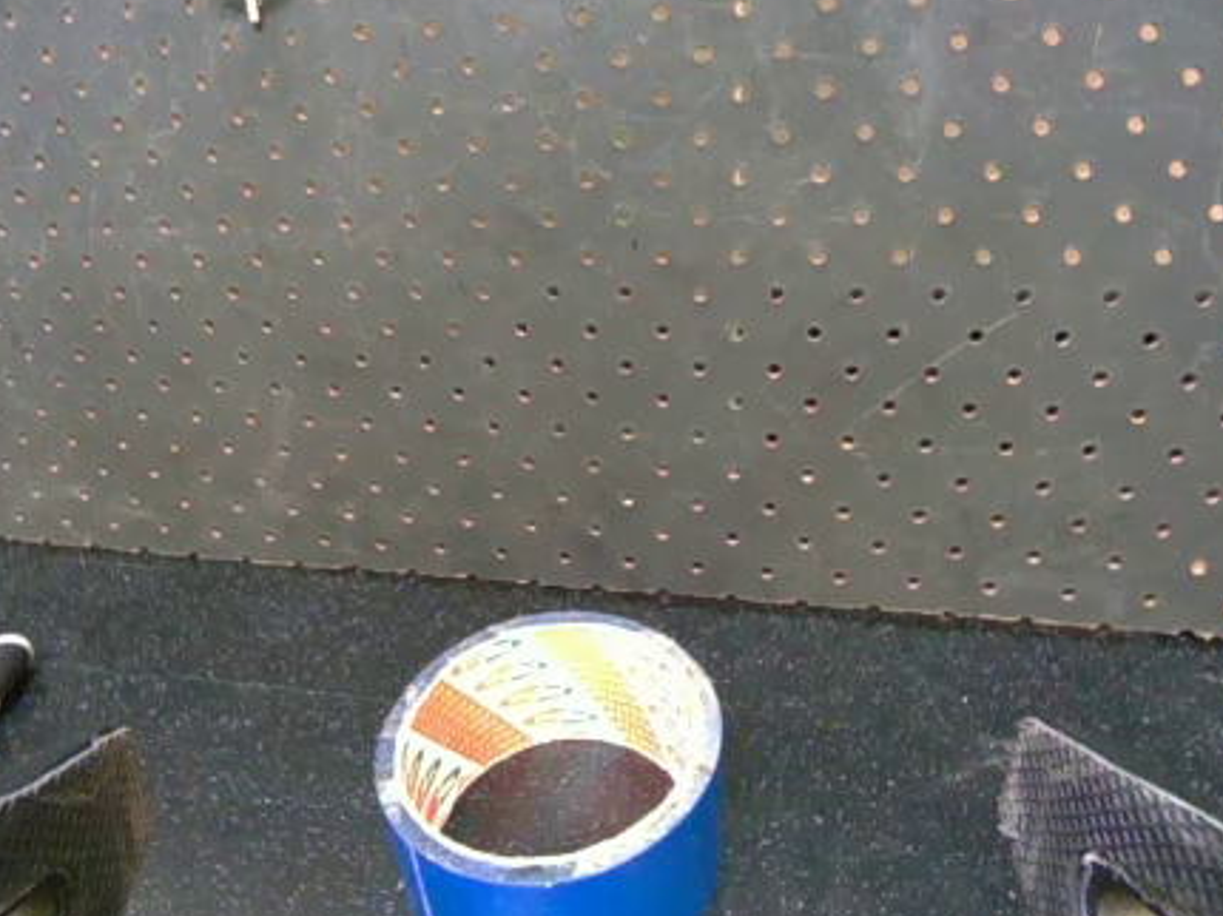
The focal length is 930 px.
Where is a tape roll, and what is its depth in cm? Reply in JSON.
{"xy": [570, 684], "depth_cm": 28.3}
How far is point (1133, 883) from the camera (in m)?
0.077
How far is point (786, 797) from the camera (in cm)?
27.4
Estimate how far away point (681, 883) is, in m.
0.225
